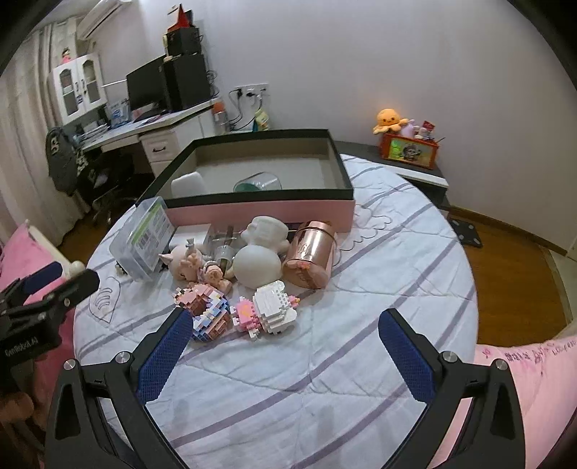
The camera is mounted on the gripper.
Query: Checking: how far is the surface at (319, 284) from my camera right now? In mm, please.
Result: It's 204 mm away.
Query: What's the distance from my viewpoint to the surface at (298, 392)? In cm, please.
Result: 14 cm from the camera.
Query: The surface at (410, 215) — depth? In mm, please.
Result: 274 mm, roughly.
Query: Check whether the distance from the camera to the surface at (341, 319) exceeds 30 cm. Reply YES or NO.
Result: NO
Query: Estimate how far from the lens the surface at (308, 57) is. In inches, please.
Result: Estimated at 38 in.
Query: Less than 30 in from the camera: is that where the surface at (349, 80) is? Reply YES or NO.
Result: NO
